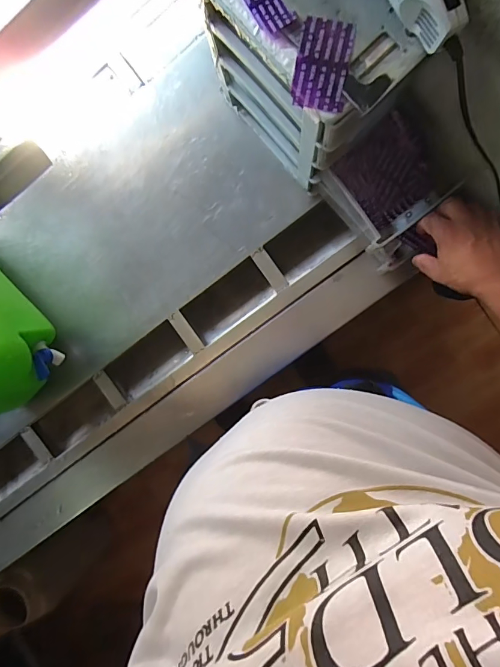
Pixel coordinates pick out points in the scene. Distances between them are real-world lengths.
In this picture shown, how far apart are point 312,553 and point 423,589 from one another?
74 millimetres

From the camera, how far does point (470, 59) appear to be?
398 millimetres

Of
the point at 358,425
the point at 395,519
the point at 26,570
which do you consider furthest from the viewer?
the point at 26,570

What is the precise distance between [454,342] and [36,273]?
105.3cm

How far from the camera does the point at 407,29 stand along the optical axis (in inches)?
14.15

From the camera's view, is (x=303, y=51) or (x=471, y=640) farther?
(x=303, y=51)

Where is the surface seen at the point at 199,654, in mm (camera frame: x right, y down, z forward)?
(-27, 173, 216)

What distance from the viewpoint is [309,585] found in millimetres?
208

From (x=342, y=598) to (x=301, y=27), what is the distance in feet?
1.485

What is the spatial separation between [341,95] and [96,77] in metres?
0.486

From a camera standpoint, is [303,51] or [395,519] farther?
[303,51]

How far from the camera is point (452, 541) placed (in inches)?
6.73

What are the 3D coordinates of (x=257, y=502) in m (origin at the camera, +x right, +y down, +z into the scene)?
(0.005, 0.111, 0.265)

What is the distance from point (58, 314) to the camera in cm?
69.9

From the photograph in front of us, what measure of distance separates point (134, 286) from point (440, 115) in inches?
19.73

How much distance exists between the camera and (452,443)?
30.6cm

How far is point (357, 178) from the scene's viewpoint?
1.785ft

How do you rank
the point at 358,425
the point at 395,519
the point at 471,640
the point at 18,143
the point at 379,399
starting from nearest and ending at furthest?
1. the point at 471,640
2. the point at 395,519
3. the point at 358,425
4. the point at 379,399
5. the point at 18,143

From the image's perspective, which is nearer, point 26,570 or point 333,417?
point 333,417

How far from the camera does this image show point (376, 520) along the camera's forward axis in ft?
0.699

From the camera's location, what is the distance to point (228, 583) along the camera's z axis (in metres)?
0.236

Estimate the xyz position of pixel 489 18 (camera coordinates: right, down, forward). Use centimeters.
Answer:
(20.9, -27.4, 35.0)

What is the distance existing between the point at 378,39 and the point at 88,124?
0.496 meters
